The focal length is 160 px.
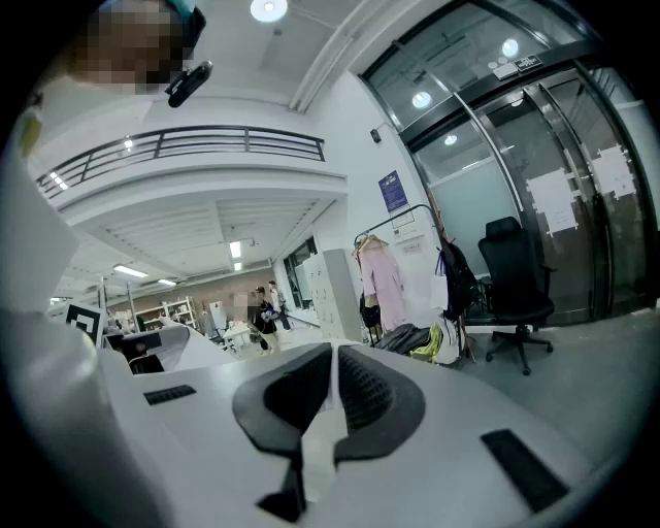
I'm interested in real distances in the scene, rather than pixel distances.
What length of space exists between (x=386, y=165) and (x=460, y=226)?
118.4cm

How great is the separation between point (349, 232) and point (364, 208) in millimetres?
513

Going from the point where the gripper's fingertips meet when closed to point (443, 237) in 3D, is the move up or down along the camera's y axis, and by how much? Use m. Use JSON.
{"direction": "up", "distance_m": 0.275}

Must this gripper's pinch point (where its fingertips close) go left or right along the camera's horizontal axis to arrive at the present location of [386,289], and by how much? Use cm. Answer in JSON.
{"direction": "right", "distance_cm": 57.2}

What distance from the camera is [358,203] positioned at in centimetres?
229.5

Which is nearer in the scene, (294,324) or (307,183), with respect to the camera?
(307,183)

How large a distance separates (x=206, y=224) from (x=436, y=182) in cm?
368.3

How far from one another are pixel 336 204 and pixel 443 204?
172.8 centimetres

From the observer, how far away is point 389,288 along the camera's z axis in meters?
1.679

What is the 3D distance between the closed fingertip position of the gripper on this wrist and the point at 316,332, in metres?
4.291

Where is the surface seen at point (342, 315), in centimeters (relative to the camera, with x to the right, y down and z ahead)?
(14.4, 83.8, 255.9)

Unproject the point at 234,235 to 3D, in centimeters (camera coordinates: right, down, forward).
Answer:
(-237.1, -70.6, 332.3)

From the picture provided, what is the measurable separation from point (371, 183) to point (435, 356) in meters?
2.160

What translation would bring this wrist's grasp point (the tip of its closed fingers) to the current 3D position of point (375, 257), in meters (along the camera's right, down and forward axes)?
(0.460, -0.140, 1.563)

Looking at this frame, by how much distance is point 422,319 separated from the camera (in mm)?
1812

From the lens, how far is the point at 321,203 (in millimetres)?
2928

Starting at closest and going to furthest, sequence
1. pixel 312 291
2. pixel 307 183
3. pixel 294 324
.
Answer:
pixel 307 183 → pixel 312 291 → pixel 294 324

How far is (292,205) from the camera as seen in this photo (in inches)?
112.42

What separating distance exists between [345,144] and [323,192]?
959 millimetres

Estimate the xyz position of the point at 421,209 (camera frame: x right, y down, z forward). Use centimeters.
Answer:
(96.4, -61.6, 155.4)

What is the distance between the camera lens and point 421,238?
1653mm

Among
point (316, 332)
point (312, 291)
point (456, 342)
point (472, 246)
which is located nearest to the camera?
point (456, 342)

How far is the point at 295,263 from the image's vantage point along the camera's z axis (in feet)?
15.591

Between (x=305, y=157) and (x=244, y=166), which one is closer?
(x=244, y=166)

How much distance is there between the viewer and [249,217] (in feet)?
8.936

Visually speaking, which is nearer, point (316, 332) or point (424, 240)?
point (424, 240)

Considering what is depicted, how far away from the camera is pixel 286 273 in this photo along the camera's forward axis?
16.808 ft
